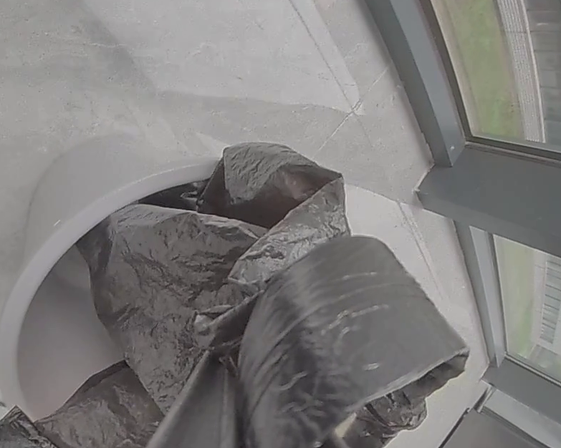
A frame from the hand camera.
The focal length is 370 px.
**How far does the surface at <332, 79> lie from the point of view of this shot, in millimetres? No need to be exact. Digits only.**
512

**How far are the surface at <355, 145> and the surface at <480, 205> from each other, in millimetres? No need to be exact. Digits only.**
266

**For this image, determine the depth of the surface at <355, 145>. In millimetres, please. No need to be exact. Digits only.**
586

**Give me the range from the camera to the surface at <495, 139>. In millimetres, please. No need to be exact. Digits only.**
682

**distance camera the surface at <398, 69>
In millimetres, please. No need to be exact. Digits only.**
587

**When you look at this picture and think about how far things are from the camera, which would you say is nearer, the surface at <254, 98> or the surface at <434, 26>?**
surface at <254, 98>

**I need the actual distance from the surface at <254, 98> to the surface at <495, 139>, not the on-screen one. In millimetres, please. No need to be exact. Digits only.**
519

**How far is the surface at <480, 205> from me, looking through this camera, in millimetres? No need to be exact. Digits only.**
639

